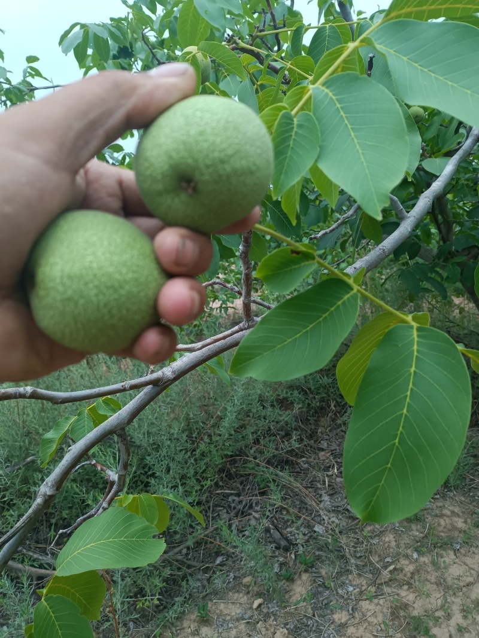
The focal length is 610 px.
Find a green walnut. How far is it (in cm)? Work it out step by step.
Pixel: (93, 281)
Endpoints: (70, 211), (115, 351)
Span in the image = √((115 − 70)² + (351 − 211)²) = 147 px
Actual span ≈ 5.0 cm
Depth = focal length × actual span ÷ span in the image = 610 × 5.0 ÷ 147 = 20.7 cm
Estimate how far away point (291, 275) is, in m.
0.254
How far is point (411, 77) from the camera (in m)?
0.238
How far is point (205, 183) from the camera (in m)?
0.204
